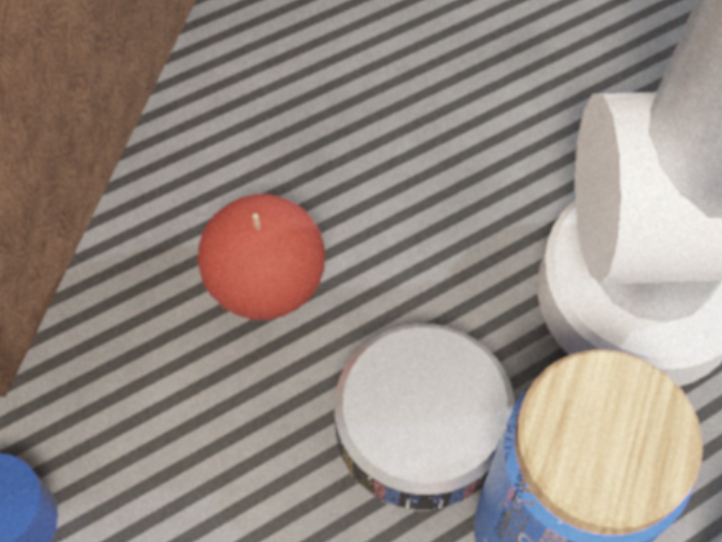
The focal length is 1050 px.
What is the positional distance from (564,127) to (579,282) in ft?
0.41

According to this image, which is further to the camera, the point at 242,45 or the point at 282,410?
the point at 242,45

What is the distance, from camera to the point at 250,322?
54.5 centimetres

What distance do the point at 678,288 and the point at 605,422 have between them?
0.13m

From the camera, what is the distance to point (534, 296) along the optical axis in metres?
0.55

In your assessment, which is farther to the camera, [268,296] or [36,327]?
[36,327]

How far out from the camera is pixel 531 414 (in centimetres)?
37.3

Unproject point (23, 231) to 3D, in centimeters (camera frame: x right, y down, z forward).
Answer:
(-15.6, -1.8, 50.0)

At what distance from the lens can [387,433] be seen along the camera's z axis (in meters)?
0.48

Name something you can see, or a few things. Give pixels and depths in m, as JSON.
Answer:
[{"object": "can", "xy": [422, 414], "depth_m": 0.484}, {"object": "jar", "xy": [585, 478], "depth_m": 0.362}]

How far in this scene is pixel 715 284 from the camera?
48.2 centimetres

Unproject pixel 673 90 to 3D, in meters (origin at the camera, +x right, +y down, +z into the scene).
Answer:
(0.118, -0.068, 0.389)

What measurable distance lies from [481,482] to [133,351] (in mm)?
187

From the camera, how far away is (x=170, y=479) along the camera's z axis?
1.659 feet

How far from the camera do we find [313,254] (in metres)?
0.51

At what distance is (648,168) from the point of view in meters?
0.42

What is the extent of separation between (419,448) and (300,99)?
235mm
